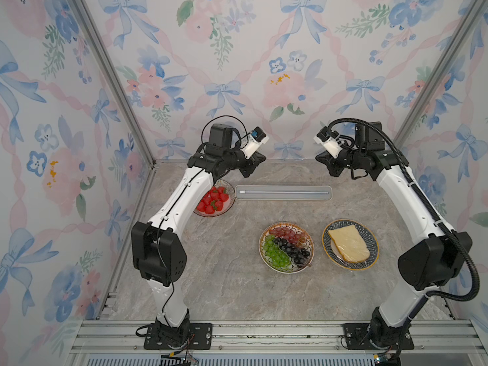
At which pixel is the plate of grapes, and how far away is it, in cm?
(284, 248), 89.6 cm
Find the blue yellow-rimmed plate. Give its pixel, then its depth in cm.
(349, 243), 91.7 cm
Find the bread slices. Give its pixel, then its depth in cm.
(353, 247), 90.3 cm
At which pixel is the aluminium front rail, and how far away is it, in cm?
(284, 347), 74.8 cm
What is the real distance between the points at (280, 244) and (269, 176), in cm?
37.8
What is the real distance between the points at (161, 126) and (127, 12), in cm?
43.7
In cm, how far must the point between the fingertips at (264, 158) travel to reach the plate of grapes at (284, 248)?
33.4
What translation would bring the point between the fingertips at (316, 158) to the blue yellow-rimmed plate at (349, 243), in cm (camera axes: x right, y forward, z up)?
14.1, 8.4, -30.6
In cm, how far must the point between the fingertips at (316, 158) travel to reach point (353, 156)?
16.0
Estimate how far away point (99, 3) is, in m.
0.76
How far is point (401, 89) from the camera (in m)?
0.98
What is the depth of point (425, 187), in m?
1.00
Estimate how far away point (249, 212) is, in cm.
104.9
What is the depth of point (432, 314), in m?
0.81
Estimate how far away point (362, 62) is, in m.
0.90
